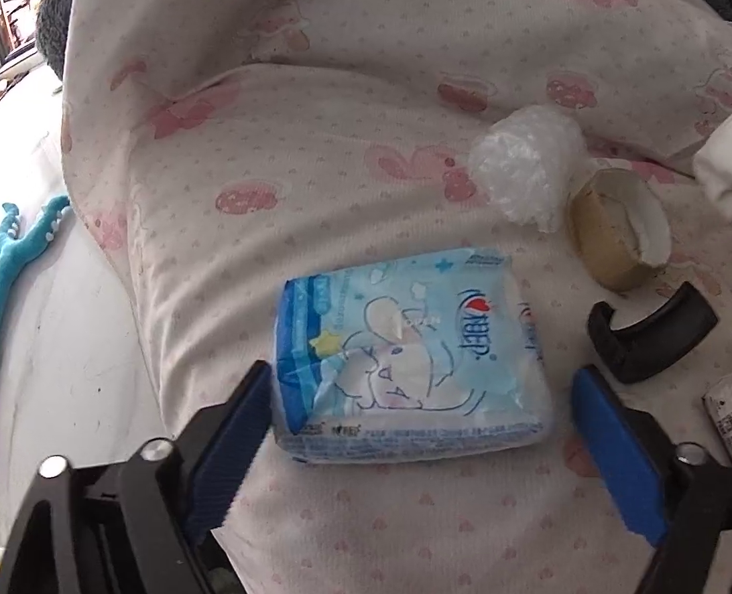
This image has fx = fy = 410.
> The blue tissue pack at (407, 354) is less than 20 centimetres from camera, true? Return a boolean.
true
> Would you say the pink bedspread at (360, 133) or the spot at (147, 468) is farther from the camera?
the pink bedspread at (360, 133)
> Work out whether the spot at (546, 4) or the spot at (541, 221) is the more distant one.
the spot at (546, 4)
> Depth estimate for the spot at (676, 190), please. (in centimeters)
17.1 centimetres
> How far back from the lens is the spot at (277, 22) (centimeters)?
19.5 centimetres
> Determine the distance from the pink bedspread at (360, 133) to the spot at (472, 63). (in centimeters)
7.0 centimetres
